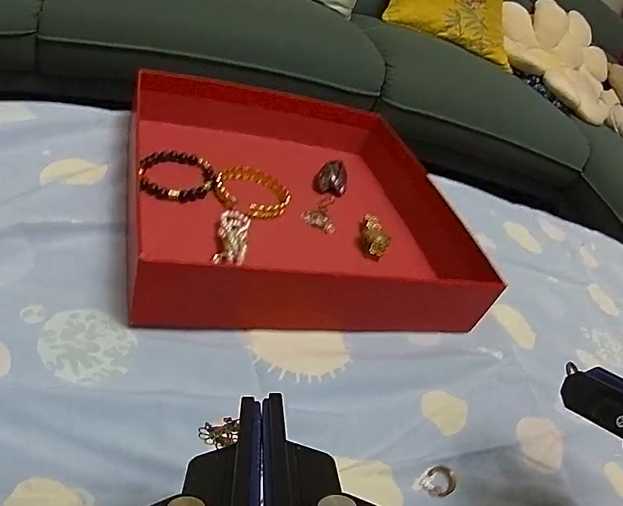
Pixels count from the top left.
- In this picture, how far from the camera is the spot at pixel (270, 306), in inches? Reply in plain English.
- Maybe 10.2 in.
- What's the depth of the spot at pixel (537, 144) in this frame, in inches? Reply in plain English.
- Depth: 45.1 in.
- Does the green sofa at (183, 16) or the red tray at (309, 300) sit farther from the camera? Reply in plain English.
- The more distant is the green sofa.
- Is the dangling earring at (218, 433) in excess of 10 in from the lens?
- No
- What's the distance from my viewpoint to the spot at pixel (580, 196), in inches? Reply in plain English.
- Maybe 48.2 in.
